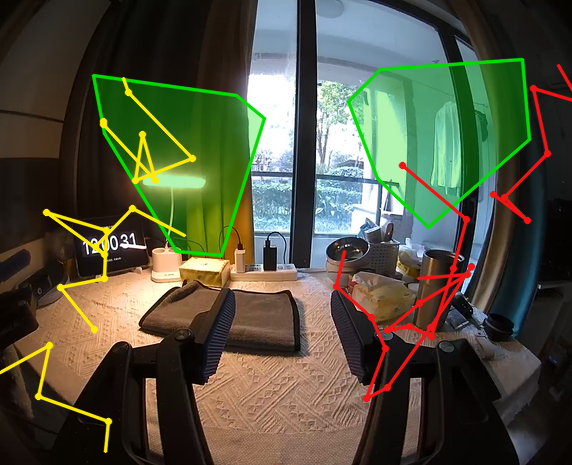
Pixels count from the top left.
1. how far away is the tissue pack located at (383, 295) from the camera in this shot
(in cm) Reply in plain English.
The range from the camera to the tissue pack located at (383, 295) is 40.2 cm.
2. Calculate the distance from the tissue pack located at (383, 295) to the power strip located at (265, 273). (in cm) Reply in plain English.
As the crow flies, the tissue pack located at (383, 295) to the power strip located at (265, 273) is 32.7 cm.
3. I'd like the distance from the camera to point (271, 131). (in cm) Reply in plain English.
The camera sees point (271, 131) at a depth of 78.1 cm.
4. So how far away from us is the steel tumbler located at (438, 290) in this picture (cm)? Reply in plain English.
In this image, the depth of the steel tumbler located at (438, 290) is roughly 32.0 cm.
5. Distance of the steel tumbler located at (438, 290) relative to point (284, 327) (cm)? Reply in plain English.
The distance of point (284, 327) from the steel tumbler located at (438, 290) is about 29.5 cm.
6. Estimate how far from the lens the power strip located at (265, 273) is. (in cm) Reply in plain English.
The power strip located at (265, 273) is at a depth of 60.9 cm.
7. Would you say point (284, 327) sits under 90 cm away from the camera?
Yes
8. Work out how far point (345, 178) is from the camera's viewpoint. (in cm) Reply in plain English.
Along the camera's viewing axis, point (345, 178) is 224.3 cm out.
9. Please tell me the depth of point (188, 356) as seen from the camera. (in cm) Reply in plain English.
The camera's distance to point (188, 356) comes out to 6.9 cm.
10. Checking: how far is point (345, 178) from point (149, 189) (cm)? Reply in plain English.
Point (345, 178) and point (149, 189) are 202.6 cm apart.
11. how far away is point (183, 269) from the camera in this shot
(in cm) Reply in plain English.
The camera depth at point (183, 269) is 53.6 cm.
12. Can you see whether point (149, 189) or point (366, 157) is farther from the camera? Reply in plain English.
Of point (149, 189) and point (366, 157), the one sitting further away is point (366, 157).
